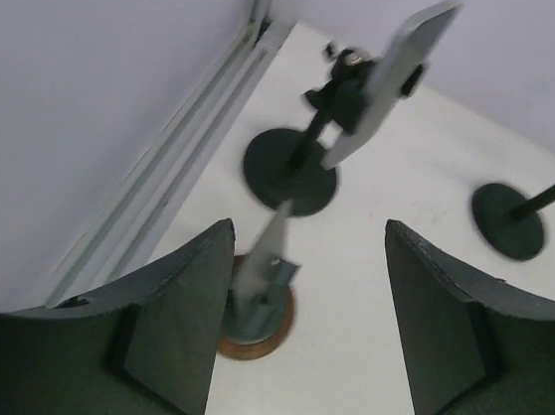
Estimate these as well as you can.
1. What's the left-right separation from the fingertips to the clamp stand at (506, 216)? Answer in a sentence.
The TCP must translate sideways to align with the clamp stand at (506, 216), by 25.3 centimeters to the right.
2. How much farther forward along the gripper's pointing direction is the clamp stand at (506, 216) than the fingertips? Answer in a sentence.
The approach depth from the fingertips to the clamp stand at (506, 216) is about 20.4 centimeters.
